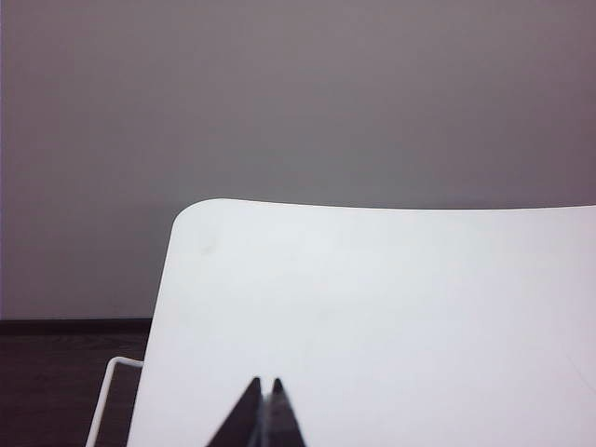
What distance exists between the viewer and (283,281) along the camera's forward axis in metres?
0.399

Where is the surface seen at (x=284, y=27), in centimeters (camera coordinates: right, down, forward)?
(-3.3, -30.1, 64.9)

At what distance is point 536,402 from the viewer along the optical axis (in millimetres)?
317

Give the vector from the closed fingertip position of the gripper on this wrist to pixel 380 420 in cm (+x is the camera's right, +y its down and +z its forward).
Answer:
(6.2, 10.0, 20.5)

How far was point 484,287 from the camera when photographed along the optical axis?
1.349 ft

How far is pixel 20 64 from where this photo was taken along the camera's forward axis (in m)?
0.652

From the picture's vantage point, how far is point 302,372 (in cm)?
32.5

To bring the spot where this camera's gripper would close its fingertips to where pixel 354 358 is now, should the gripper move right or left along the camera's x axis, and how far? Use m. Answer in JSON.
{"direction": "right", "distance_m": 0.048}

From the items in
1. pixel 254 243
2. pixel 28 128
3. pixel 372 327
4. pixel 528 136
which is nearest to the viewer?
pixel 372 327

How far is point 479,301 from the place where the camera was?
39.6 cm

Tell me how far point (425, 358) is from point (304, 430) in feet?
0.378

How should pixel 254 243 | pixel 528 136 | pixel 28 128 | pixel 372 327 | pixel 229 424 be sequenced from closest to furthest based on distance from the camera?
pixel 229 424
pixel 372 327
pixel 254 243
pixel 28 128
pixel 528 136

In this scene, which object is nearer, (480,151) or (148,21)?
(148,21)

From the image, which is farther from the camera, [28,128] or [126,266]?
[126,266]

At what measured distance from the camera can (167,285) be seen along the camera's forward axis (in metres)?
0.387

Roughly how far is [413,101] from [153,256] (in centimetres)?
64.4

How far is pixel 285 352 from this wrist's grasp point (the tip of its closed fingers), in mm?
252

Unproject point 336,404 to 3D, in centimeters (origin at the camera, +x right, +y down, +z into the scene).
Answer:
(2.2, 13.0, 30.7)

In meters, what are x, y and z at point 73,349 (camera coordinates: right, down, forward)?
(-0.609, 0.327, 1.111)

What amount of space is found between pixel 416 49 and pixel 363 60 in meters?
0.087

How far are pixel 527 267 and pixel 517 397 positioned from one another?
161 mm

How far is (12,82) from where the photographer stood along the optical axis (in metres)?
0.669

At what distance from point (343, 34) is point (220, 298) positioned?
48.1 cm

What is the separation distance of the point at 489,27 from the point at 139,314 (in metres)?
1.006

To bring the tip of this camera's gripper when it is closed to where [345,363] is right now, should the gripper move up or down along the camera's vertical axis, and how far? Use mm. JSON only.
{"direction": "down", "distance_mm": 72}

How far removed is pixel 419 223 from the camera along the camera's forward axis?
48.4cm

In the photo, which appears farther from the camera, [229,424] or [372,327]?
[372,327]
